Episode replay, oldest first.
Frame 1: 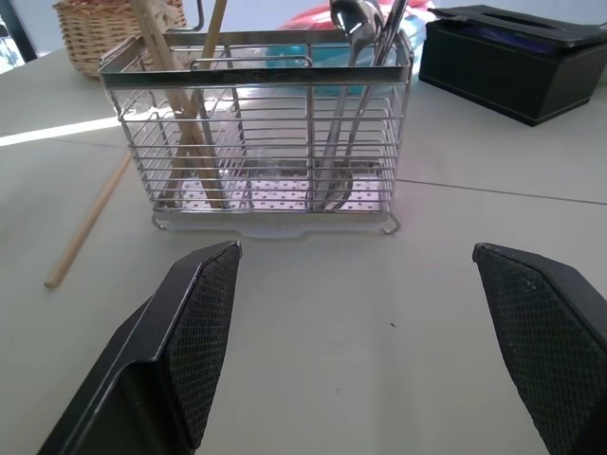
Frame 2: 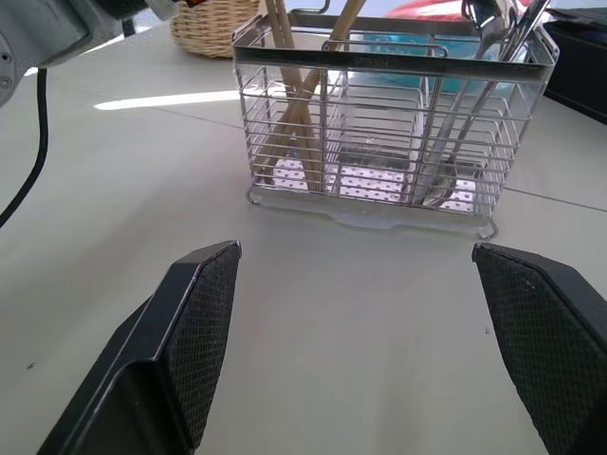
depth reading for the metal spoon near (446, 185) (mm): 298
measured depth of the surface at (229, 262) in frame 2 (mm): 94
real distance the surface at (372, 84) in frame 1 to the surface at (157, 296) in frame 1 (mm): 234
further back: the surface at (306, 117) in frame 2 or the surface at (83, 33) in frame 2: surface at (306, 117) in frame 2
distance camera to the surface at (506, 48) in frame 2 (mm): 258
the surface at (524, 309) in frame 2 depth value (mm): 77
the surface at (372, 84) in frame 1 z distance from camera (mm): 259
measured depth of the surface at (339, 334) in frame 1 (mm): 240
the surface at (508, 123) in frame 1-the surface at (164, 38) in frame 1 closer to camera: surface at (164, 38) in frame 1
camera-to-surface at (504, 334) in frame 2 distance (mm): 85
